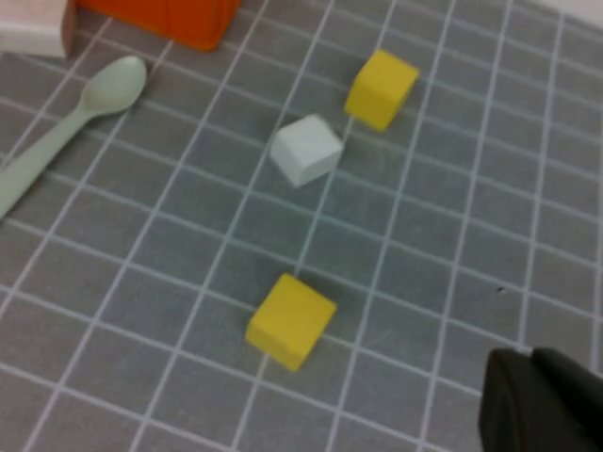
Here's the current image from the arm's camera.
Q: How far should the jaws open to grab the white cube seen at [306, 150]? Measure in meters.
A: 0.043
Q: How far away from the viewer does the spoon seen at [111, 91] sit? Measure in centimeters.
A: 40.2
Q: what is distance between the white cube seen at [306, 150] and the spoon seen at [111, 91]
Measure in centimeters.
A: 14.5
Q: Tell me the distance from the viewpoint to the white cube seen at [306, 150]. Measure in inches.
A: 14.8
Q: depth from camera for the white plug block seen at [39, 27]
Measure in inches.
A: 15.4
